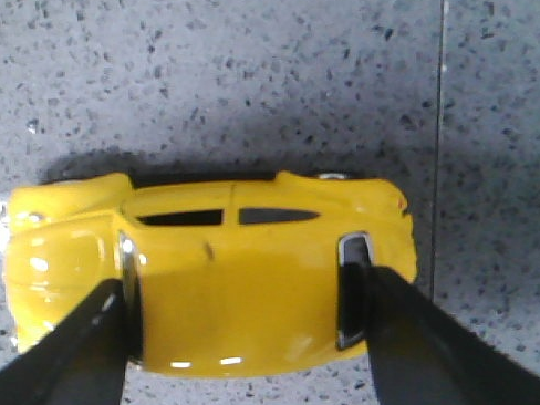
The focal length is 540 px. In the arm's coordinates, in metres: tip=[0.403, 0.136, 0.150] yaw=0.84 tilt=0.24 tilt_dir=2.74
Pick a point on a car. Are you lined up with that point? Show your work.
Car: pixel (241, 272)
Where the gripper would land: (256, 315)
Error right in the image ≈ -0.003 m
Error up in the image ≈ 0.009 m
Image right, in the arm's axes = (cos(yaw), sin(yaw)) = (cos(0.84), sin(0.84)) = (0.667, 0.745)
Image up, in the arm's axes = (-sin(yaw), cos(yaw)) = (-0.745, 0.667)
Move = error right × image right + error up × image up = -0.003 × (0.667, 0.745) + 0.009 × (-0.745, 0.667) = (-0.009, 0.004) m
Goal = tip + move = (0.403, 0.136) + (-0.009, 0.004) = (0.394, 0.140) m
Length of the move = √((-0.009)² + 0.004²) = 0.010 m
Lined up (within 0.02 m)? 0.010 < 0.02, so yes
